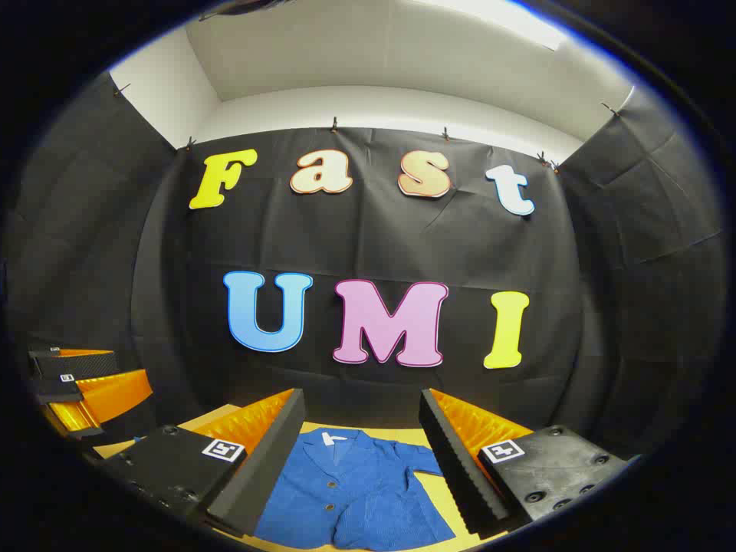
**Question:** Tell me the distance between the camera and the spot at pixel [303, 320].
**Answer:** 77.2 cm

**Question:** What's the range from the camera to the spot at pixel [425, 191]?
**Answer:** 82.0 cm

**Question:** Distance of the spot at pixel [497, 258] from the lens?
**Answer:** 76.0 cm

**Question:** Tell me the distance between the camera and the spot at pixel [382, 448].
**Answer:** 54.7 cm

